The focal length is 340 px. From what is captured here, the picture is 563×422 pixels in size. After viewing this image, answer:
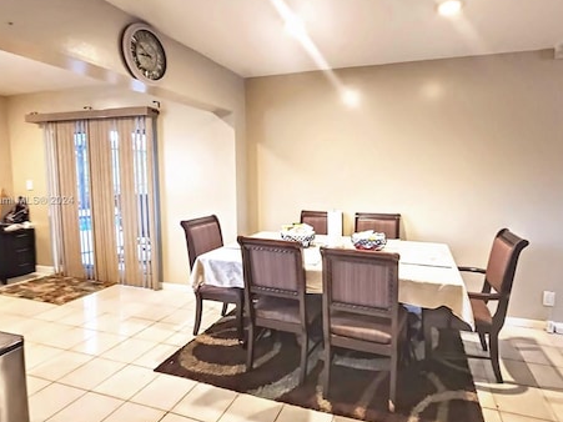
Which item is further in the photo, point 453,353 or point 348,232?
point 348,232

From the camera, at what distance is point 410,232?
128 inches

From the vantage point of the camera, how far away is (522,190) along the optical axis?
2.83m

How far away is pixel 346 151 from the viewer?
344 cm

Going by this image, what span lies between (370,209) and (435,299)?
5.07 feet

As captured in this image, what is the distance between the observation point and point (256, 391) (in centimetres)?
223

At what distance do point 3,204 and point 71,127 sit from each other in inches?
63.1

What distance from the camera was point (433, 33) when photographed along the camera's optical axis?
2.45 metres

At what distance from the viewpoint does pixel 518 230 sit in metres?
2.88

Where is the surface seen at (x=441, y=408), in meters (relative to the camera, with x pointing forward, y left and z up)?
(1.95, -0.96, -1.17)

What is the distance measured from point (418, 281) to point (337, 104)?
2118 mm

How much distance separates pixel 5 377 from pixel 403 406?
2097 mm

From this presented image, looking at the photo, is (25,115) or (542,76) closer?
(542,76)

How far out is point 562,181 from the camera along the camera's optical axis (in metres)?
2.70

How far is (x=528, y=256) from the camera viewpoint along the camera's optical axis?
9.37ft

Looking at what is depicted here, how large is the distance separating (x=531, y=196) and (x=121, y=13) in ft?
11.6

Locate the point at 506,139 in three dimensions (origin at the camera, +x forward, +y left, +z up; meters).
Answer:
(2.84, -2.04, 0.65)

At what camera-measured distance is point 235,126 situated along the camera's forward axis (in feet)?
12.1

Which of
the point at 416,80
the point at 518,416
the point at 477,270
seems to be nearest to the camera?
the point at 518,416

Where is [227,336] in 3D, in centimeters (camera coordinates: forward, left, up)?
(296, 43, -106)

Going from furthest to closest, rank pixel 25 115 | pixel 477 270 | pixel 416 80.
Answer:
pixel 25 115 → pixel 416 80 → pixel 477 270

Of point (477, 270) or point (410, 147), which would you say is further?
point (410, 147)

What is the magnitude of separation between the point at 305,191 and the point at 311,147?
478 millimetres
